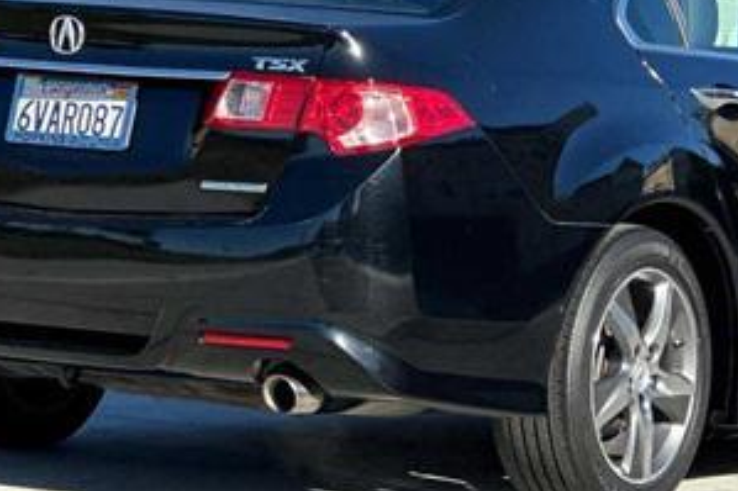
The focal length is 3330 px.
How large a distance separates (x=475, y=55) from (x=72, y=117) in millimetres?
933

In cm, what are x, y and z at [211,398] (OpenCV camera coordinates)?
(-36, 35, 766)

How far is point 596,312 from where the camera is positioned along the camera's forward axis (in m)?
7.76

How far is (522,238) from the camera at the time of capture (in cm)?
760

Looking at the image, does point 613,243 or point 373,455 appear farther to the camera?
point 373,455

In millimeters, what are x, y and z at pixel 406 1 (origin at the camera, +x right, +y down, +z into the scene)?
(87, -579, 7878)

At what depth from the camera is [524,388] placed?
25.1ft

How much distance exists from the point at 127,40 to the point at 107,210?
0.39 m

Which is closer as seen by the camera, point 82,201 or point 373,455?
point 82,201

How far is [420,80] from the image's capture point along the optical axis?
7479 mm

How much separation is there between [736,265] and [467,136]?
1.00 meters

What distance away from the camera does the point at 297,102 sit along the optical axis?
7392 millimetres

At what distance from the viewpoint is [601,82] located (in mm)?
7901

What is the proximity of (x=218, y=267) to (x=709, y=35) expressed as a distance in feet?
5.52

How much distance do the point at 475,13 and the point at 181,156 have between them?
0.80 m

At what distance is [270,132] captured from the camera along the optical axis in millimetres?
7400

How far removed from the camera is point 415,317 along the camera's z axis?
7479mm

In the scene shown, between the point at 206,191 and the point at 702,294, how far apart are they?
1419 millimetres

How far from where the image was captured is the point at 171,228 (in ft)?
24.5

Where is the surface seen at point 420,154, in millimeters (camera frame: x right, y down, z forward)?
(116, -204, 7445)

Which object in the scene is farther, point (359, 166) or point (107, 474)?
point (107, 474)
